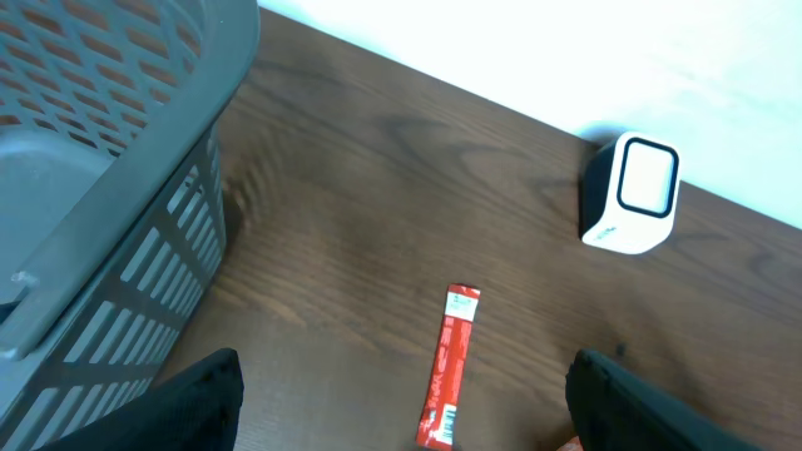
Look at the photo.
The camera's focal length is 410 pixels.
Along the approach axis only, how far from the fingertips to the red packet? [m]
Answer: 0.187m
Looking at the image, how far left or right of the fingertips is the red packet? [m]
Answer: 0.030m right
Gripper-frame vertical error to the red packet? [m]
Answer: 0.265m down
